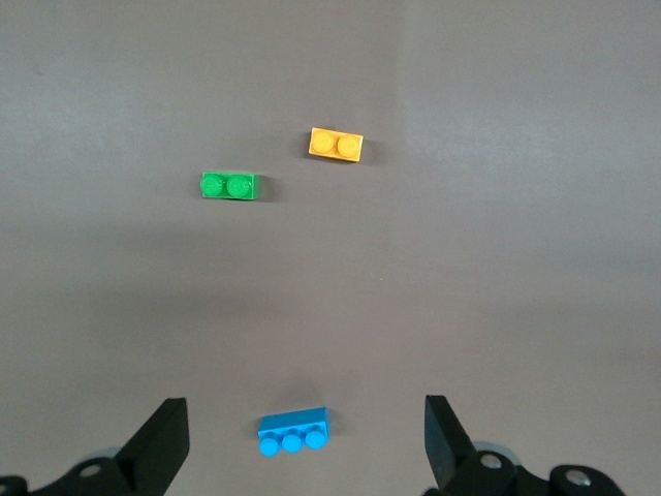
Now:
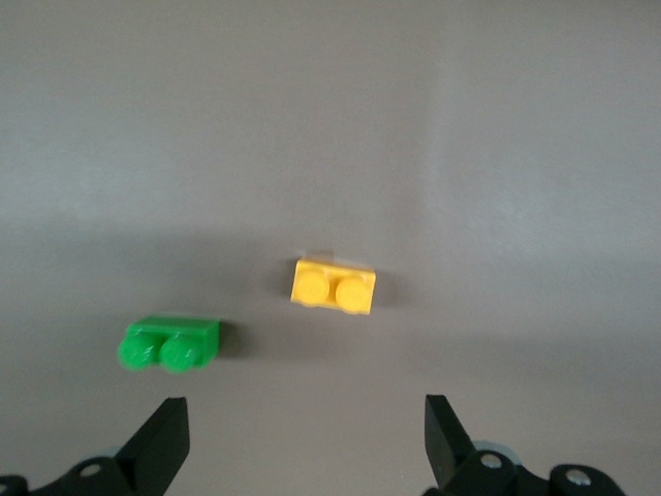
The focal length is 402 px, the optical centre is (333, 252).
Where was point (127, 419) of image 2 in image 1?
[200, 242]
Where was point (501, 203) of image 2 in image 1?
[448, 90]
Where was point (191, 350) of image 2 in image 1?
[245, 183]
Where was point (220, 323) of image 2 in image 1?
[260, 176]
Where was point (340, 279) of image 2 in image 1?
[340, 137]
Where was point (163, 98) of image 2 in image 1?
[219, 18]
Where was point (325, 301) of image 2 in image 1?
[331, 150]
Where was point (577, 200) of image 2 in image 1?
[500, 88]
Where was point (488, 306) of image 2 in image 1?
[439, 162]
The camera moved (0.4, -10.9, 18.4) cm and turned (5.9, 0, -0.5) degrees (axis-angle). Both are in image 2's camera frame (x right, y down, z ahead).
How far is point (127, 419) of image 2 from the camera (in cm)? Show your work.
Same point in image 1: (200, 242)
Lens distortion: small
Without the rotation = (200, 242) rotated by (-5.9, 0, 0.5) degrees = (200, 282)
Parallax in y = 282 − 419 = -137 px
Pixels from centre = 282 − 252 = 30 px
Depth = (focal length × move down − pixels from centre × move ahead) ÷ parallax = (402 × (-10.9) − 30 × 18.4) ÷ (-137) = (-4381.8 − 552) ÷ (-137) = -4933.8 ÷ (-137) = 36.0 cm
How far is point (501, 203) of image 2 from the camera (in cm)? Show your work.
Same point in image 1: (448, 90)
Lens distortion: small
Without the rotation = (448, 90) rotated by (-5.9, 0, 0.5) degrees = (445, 137)
Parallax in y = 137 − 203 = -66 px
Pixels from centre = 137 − 252 = -115 px
Depth = (focal length × move down − pixels from centre × move ahead) ÷ parallax = (402 × (-10.9) − (-115) × 18.4) ÷ (-66) = (-4381.8 − (-2116)) ÷ (-66) = -2265.8 ÷ (-66) = 34.3 cm
